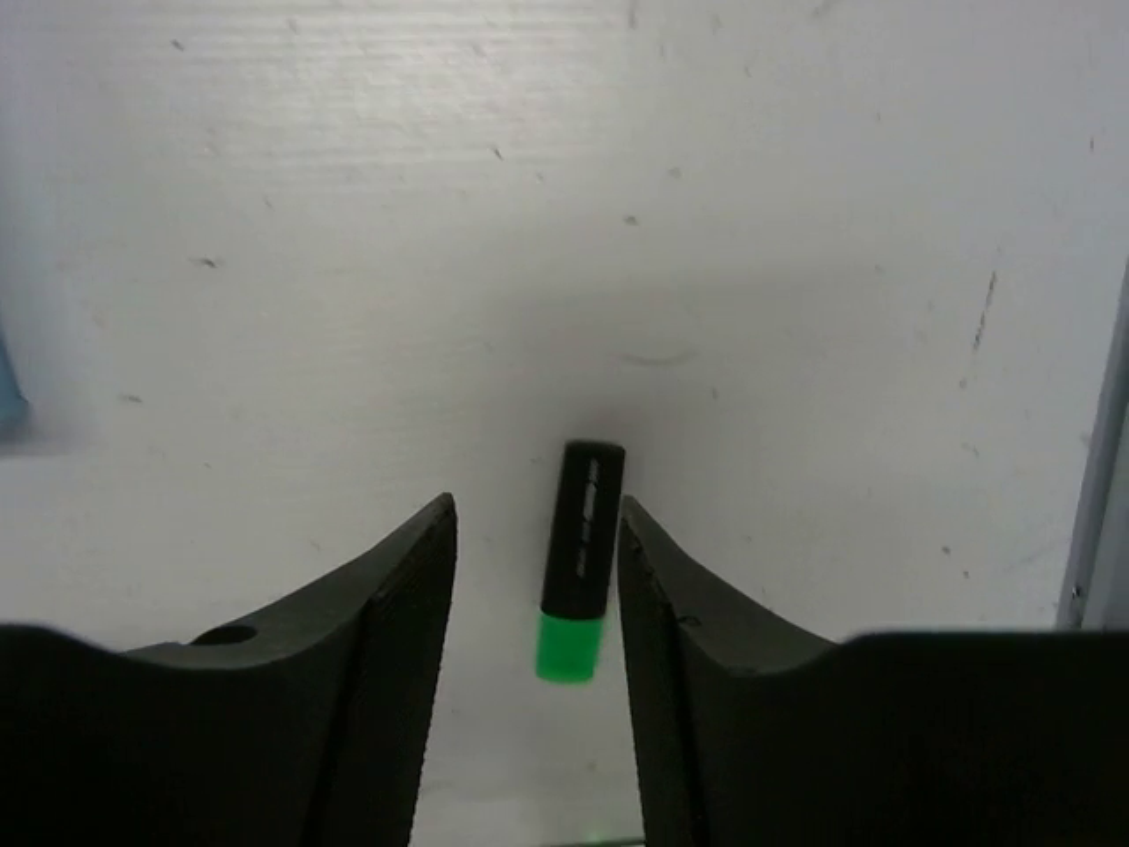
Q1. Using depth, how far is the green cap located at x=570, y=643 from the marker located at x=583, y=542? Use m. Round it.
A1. Roughly 0.05 meters.

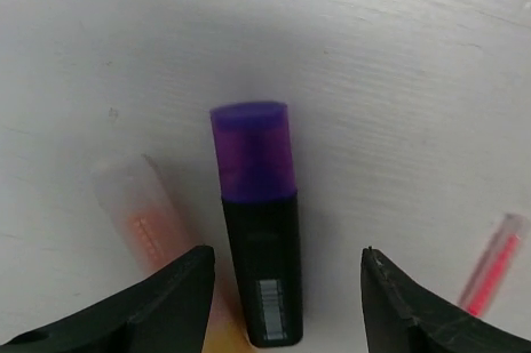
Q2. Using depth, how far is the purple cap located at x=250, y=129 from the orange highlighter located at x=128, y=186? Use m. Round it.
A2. Roughly 0.06 meters.

